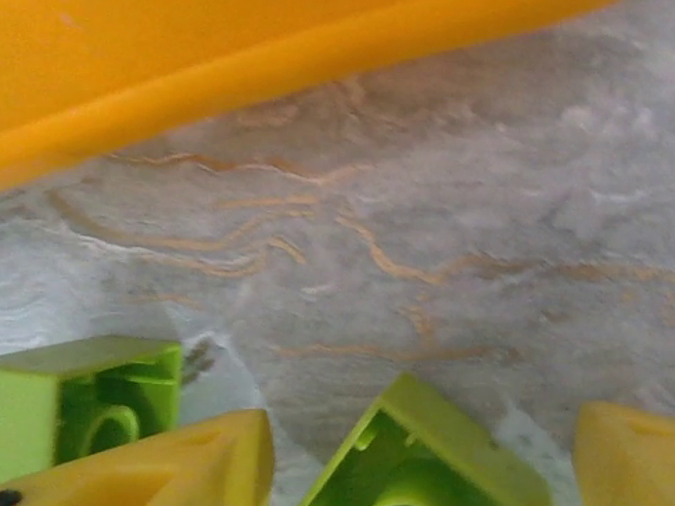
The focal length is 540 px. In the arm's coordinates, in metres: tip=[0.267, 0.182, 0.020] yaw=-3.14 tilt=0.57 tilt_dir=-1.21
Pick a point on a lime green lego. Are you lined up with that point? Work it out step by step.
Lime green lego: pixel (420, 484)
Where the gripper would land: (423, 432)
Error right in the image ≈ 0.001 m
Error up in the image ≈ -0.006 m
Image right, in the arm's axes = (cos(yaw), sin(yaw)) = (cos(-3.14), sin(-3.14)) = (-1.000, -0.002)
Image up, in the arm's axes = (-sin(yaw), cos(yaw)) = (0.002, -1.000)
Move = error right · image right + error up · image up = 0.001 · (-1.000, -0.002) + (-0.006) · (0.002, -1.000) = (-0.001, 0.006) m
Target = tip + move = (0.267, 0.182) + (-0.001, 0.006) = (0.266, 0.188) m
Length of the move = √((-0.001)² + 0.006²) = 0.006 m
Lined up (within 0.02 m)? 0.006 < 0.02, so yes
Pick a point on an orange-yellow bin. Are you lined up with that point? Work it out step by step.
Orange-yellow bin: pixel (133, 15)
Where the gripper would land: (423, 432)
Error right in the image ≈ -0.029 m
Error up in the image ≈ 0.062 m
Image right, in the arm's axes = (cos(yaw), sin(yaw)) = (cos(-3.14), sin(-3.14)) = (-1.000, -0.002)
Image up, in the arm's axes = (-sin(yaw), cos(yaw)) = (0.002, -1.000)
Move = error right · image right + error up · image up = -0.029 · (-1.000, -0.002) + 0.062 · (0.002, -1.000) = (0.029, -0.062) m
Target = tip + move = (0.267, 0.182) + (0.029, -0.062) = (0.296, 0.120) m
Length of the move = √(0.029² + (-0.062)²) = 0.068 m
Lined up (within 0.02 m)? 0.068 ≥ 0.02, so no
